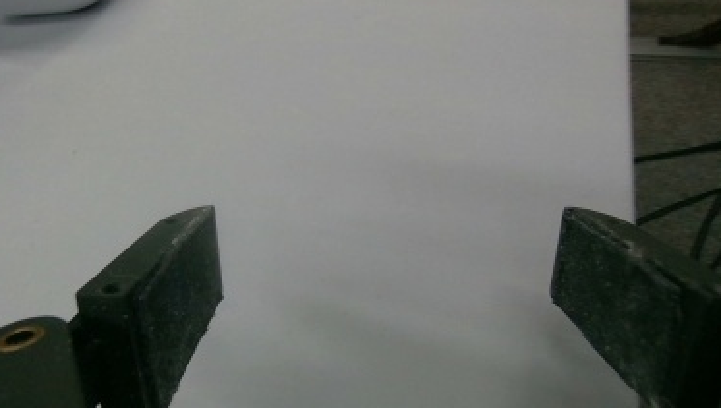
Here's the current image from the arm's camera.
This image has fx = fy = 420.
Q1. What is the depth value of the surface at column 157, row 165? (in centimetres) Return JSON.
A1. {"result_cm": 17.7}

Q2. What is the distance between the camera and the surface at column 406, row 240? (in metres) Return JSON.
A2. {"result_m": 0.131}

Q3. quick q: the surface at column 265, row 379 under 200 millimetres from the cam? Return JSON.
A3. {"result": true}

